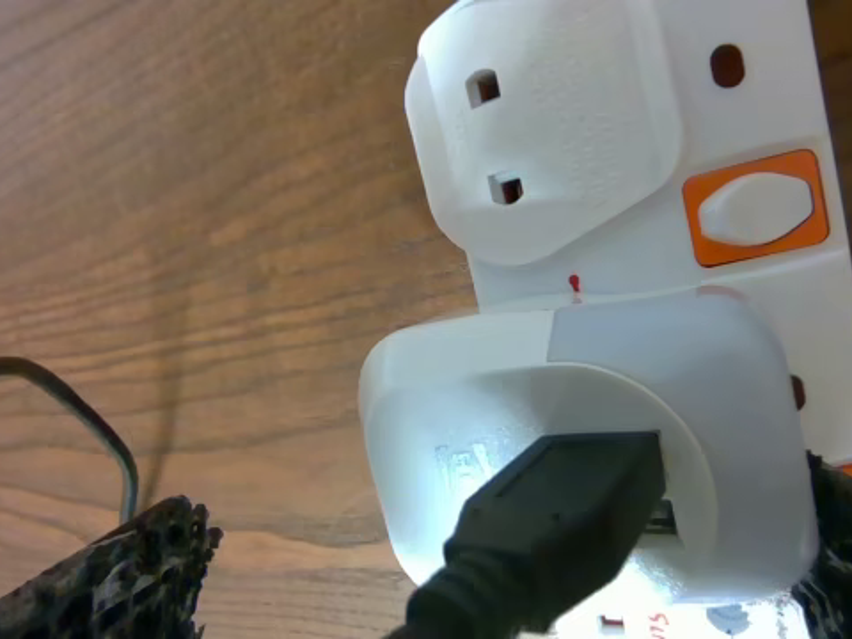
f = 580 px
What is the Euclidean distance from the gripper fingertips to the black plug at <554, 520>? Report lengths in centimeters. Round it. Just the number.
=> 5
